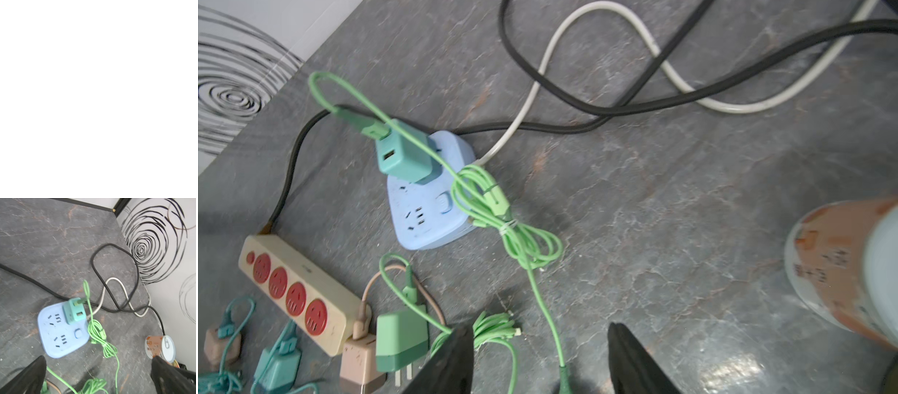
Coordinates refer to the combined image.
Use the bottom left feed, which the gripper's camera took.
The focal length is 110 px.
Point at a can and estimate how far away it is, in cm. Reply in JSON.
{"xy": [159, 349], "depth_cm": 33.8}
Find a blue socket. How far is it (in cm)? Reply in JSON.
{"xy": [59, 340], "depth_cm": 21.6}
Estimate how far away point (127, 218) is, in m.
0.510
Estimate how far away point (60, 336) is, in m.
0.219
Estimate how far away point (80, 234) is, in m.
0.353
